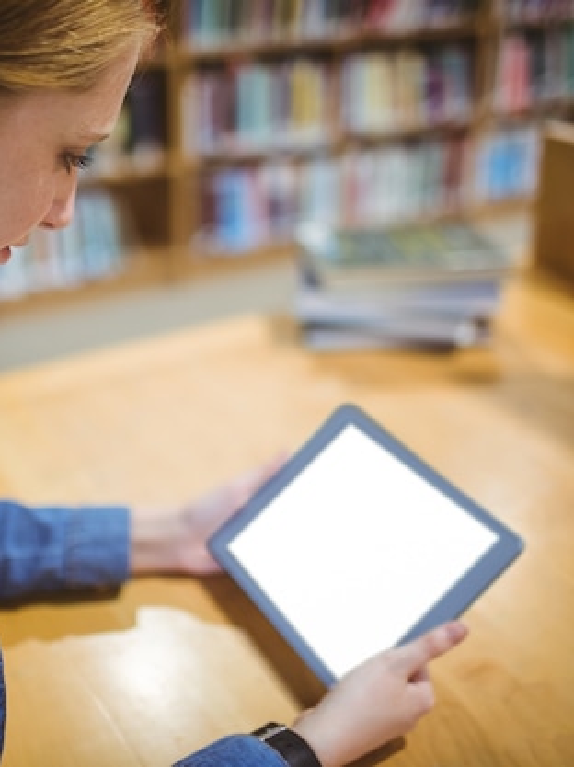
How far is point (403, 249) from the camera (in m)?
1.34
